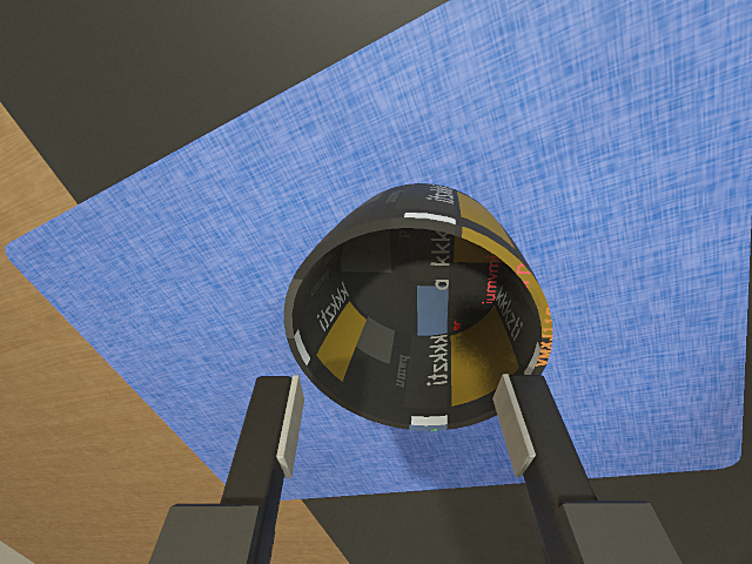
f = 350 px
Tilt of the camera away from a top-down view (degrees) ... 32
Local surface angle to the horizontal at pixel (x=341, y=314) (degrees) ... 84
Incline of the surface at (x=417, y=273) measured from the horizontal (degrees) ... 0
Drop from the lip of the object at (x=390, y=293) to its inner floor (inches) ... 2.7
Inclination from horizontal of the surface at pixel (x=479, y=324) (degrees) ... 81
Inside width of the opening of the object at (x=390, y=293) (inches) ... 4.4
